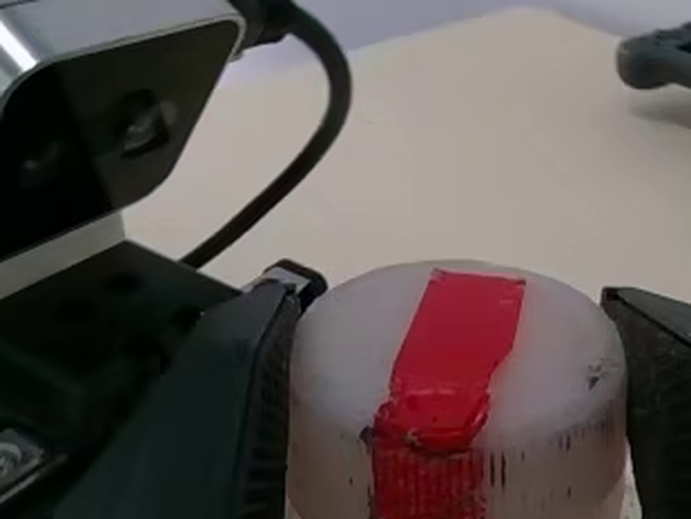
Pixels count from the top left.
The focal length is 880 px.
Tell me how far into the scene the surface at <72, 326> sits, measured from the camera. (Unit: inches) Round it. 6 in.
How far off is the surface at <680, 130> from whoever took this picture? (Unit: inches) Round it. 24 in.
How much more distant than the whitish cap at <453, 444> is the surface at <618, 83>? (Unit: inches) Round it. 24 in.
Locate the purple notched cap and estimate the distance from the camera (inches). Purple notched cap not visible.
